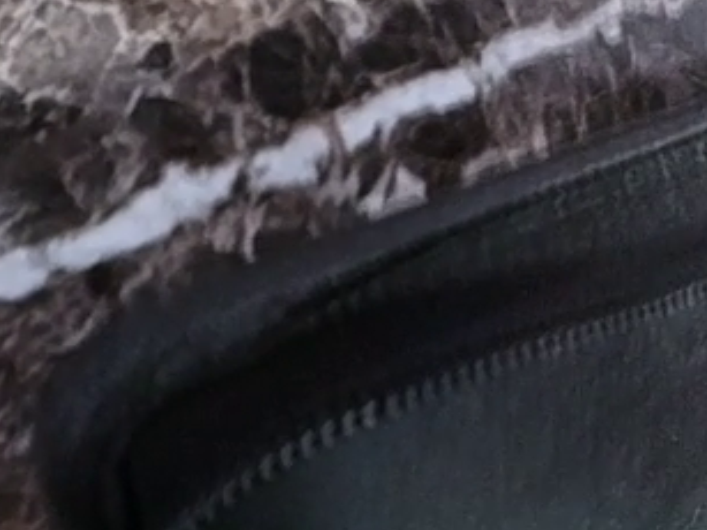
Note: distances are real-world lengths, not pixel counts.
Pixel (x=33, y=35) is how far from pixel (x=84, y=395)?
1.9 in
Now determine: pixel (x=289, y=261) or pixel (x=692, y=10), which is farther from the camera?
pixel (x=692, y=10)
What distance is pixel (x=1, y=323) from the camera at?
3.7 in
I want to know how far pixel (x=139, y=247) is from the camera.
4.0 in
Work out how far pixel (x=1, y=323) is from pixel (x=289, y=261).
1.6 in
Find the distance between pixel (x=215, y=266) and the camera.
4.1 in
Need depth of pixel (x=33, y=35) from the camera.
3.7 in
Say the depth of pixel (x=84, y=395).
3.9 in
